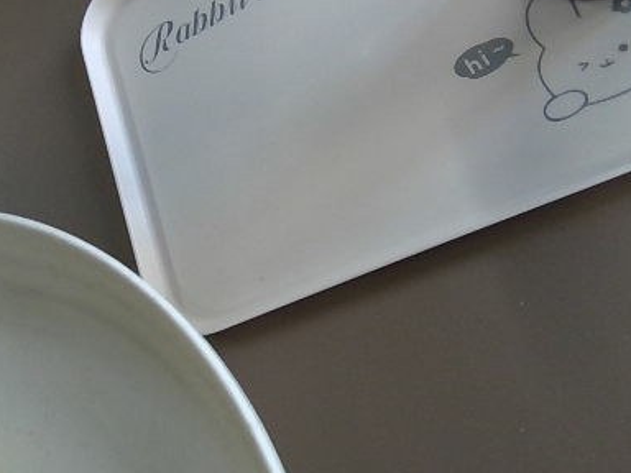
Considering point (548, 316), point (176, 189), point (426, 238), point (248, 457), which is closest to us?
point (248, 457)

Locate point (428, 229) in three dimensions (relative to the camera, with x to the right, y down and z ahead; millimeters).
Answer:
(53, -3, 369)

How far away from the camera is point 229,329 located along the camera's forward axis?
397 mm

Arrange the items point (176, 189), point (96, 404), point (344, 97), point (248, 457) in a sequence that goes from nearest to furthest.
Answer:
point (248, 457) → point (96, 404) → point (344, 97) → point (176, 189)

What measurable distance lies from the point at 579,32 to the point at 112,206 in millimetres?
261

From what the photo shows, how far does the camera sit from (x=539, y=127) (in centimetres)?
36.0

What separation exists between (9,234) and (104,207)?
0.877 feet

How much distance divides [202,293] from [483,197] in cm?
15.2

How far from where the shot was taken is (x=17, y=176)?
0.463m

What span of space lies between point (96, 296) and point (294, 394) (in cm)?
21.8

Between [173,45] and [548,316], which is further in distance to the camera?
[173,45]

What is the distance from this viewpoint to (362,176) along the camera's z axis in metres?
0.385

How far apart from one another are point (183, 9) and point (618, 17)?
0.756 ft

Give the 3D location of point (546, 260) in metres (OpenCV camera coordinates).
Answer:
(0.103, 0.011, 0.350)

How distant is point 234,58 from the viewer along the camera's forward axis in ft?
1.385

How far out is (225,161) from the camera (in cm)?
41.3

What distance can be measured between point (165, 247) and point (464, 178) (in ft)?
0.540

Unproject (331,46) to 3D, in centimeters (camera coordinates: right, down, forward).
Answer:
(0.8, -9.9, 40.3)

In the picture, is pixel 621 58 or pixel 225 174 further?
pixel 225 174

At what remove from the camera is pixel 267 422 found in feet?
1.254

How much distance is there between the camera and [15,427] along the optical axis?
193mm

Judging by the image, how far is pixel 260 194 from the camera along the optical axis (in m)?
0.403

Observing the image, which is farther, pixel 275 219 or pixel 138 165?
pixel 138 165
